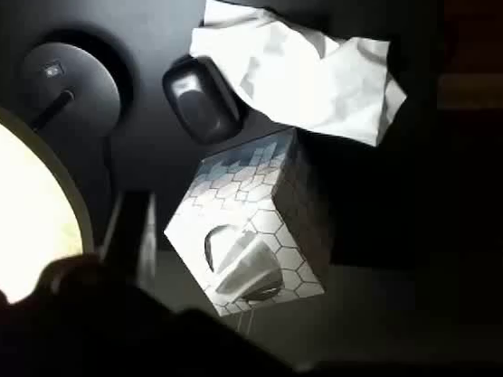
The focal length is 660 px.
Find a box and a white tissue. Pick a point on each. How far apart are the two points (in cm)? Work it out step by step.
Box: at (252, 210), depth: about 57.2 cm
White tissue: at (312, 79), depth: about 62.1 cm
Difference across the image: about 13.2 cm
Depth difference = 62.1 - 57.2 = 4.9 cm
Distance = sqrt(difference across the image^2 + depth difference^2) = sqrt(13.2^2 + 4.9^2) = 14.1 cm
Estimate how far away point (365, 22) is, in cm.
58.9
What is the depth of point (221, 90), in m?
0.64
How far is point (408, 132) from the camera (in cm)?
63.6
